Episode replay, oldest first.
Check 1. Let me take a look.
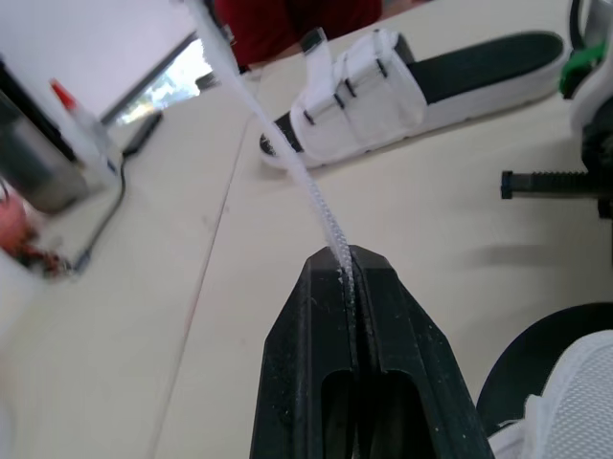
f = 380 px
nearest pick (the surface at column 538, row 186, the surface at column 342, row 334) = the surface at column 342, row 334
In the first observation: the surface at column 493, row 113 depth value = 30.8 cm
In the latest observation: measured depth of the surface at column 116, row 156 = 51.7 cm
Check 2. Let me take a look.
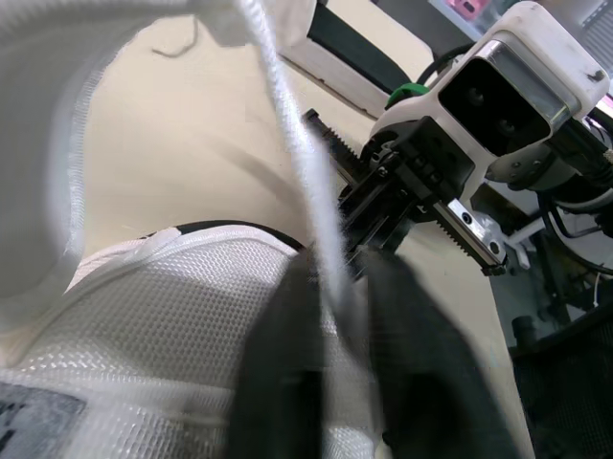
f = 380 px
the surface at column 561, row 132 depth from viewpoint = 14.5 cm
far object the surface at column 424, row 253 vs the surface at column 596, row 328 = the surface at column 596, row 328
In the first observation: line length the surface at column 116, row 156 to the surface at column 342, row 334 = 54.1 cm
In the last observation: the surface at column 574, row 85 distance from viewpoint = 13.4 cm
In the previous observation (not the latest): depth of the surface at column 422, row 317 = 6.9 cm
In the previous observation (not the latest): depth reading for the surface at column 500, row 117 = 30.2 cm
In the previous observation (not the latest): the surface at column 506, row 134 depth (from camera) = 28.5 cm
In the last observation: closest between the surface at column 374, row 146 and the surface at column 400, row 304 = the surface at column 400, row 304
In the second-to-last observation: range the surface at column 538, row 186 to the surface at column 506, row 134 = 12.3 cm
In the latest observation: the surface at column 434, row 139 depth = 16.5 cm
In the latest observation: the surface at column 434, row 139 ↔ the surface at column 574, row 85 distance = 5.2 cm
